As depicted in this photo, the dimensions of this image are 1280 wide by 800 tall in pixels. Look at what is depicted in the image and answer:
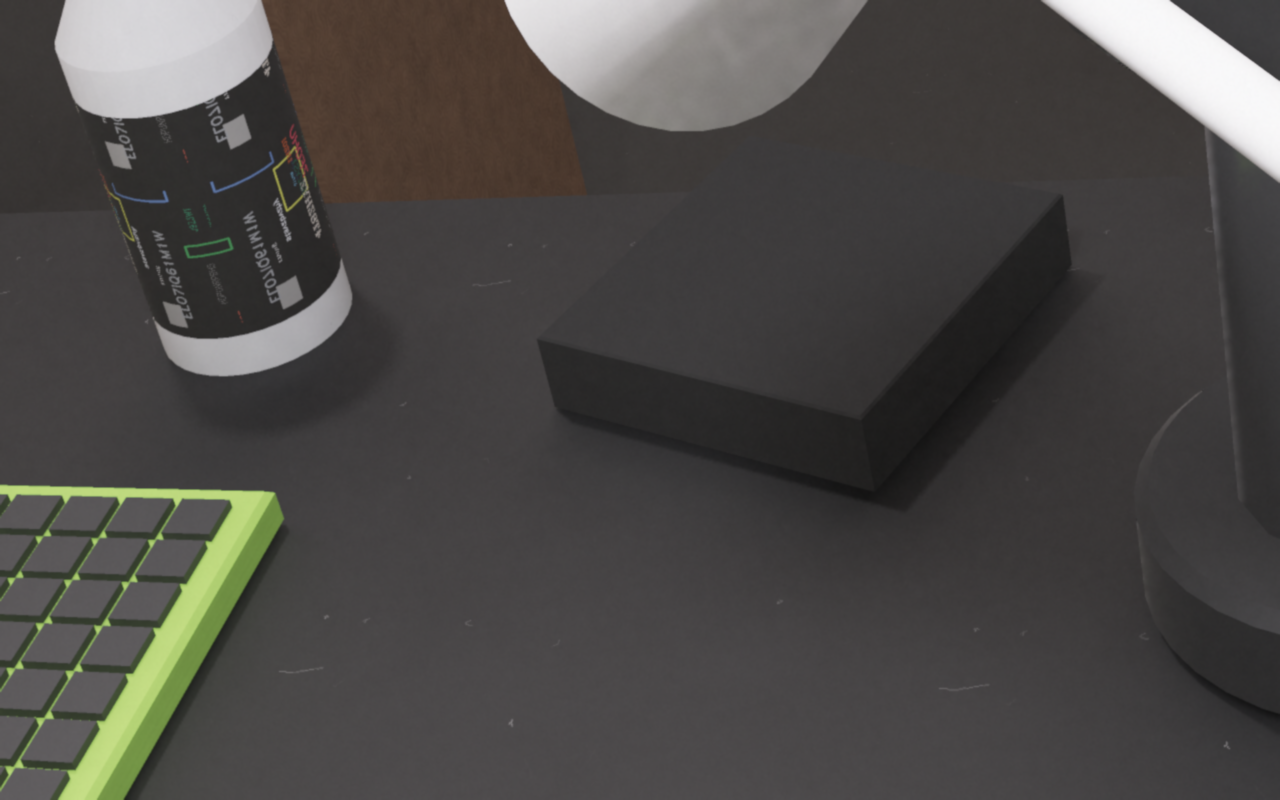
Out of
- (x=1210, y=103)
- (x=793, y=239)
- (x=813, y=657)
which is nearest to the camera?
(x=1210, y=103)

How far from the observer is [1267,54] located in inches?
22.95

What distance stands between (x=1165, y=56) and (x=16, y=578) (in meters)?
0.484

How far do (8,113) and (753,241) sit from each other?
2471 millimetres

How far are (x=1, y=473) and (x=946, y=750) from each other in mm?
344

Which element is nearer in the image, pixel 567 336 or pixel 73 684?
pixel 73 684

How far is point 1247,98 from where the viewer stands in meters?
0.412

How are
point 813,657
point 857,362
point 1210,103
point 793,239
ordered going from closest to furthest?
point 1210,103 → point 813,657 → point 857,362 → point 793,239

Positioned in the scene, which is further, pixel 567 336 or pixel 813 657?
pixel 567 336

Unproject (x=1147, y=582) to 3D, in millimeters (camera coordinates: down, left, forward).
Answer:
(47, -131, 720)

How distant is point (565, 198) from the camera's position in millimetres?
960

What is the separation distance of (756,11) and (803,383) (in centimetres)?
30.1

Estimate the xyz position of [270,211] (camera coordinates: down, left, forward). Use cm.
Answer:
(-6.0, 11.7, 88.4)

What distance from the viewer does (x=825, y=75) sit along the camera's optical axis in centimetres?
289.9

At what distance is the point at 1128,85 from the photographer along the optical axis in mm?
2765

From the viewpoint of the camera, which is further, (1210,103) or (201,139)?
(201,139)

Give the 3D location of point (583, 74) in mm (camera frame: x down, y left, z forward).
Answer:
(-64, 11, 545)

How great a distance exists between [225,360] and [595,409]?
0.136m

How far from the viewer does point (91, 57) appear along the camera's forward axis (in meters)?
0.849

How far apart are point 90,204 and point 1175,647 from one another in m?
2.404

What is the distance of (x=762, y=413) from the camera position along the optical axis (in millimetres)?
803

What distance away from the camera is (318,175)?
2019 mm

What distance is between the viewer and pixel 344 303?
92.5cm
